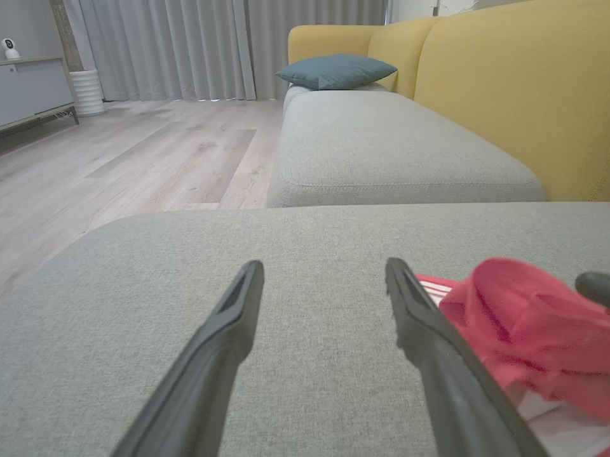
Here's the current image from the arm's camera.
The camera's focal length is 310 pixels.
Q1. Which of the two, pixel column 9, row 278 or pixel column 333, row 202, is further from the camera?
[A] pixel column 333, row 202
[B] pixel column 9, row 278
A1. B

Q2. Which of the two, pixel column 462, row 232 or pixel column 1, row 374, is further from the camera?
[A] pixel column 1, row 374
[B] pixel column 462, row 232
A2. B

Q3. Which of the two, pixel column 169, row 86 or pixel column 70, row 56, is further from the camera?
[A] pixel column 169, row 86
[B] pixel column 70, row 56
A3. A

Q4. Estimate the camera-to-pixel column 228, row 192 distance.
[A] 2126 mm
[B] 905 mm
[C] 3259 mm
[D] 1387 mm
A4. D

